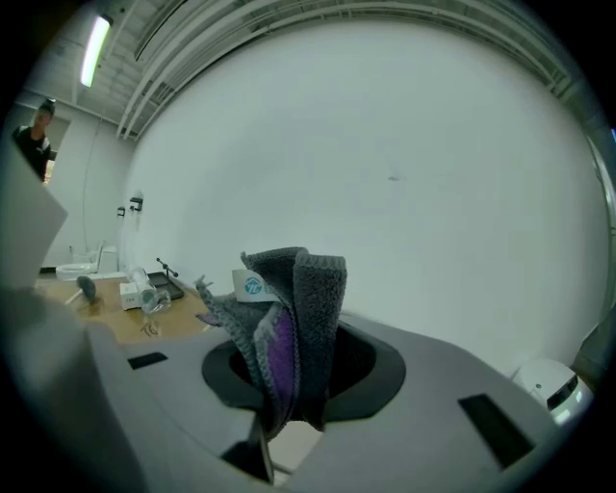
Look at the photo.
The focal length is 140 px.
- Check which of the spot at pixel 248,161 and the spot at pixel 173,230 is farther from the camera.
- The spot at pixel 173,230.
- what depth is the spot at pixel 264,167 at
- Its depth is about 394 mm.
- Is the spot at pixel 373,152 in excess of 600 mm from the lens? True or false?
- false
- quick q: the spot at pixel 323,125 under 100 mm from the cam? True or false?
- false
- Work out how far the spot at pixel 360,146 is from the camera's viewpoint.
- I'd say 320 mm.
